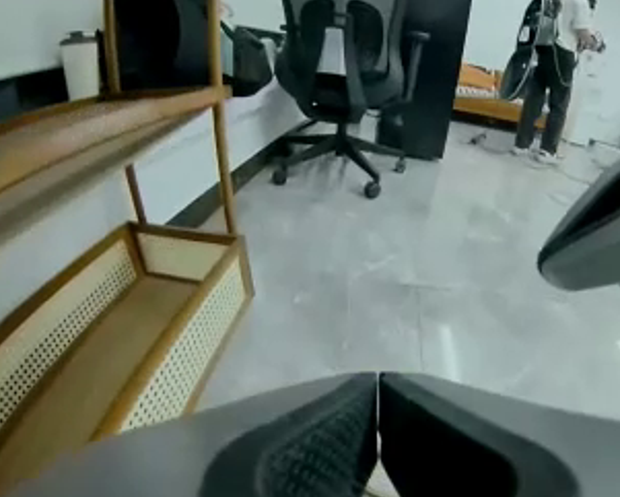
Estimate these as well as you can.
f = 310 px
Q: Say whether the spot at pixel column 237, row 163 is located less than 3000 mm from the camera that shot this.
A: yes
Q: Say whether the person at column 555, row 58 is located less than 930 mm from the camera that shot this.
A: no
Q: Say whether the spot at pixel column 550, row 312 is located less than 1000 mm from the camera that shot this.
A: yes
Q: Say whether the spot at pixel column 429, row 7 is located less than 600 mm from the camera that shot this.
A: no
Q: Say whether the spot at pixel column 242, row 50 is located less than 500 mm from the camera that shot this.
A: no
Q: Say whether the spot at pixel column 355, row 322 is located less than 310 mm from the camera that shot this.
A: no
